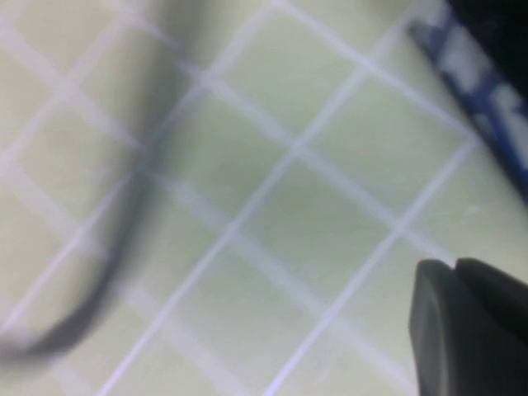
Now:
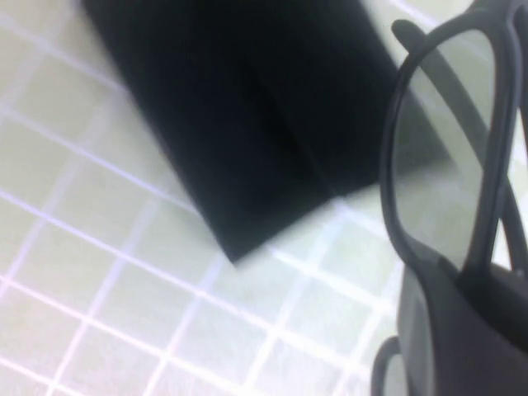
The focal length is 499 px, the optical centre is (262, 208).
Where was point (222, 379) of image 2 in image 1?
out of view
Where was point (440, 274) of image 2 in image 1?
on the gripper
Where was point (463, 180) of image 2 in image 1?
out of view
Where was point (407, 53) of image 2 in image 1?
out of view
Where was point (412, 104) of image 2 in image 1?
out of view
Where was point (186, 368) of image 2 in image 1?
out of view
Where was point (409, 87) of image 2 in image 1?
out of view
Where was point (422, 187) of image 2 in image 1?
out of view
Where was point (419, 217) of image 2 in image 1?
out of view
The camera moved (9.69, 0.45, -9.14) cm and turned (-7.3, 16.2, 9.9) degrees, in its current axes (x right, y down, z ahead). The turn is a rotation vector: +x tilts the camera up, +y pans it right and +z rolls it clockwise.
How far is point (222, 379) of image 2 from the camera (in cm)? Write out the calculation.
Match in image 1: out of view, so can't triangulate
Estimated depth ≈ 28.4 cm
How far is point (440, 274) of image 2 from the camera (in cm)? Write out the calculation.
Match in image 1: it moves with the camera, so can't triangulate
Estimated depth ≈ 10.6 cm
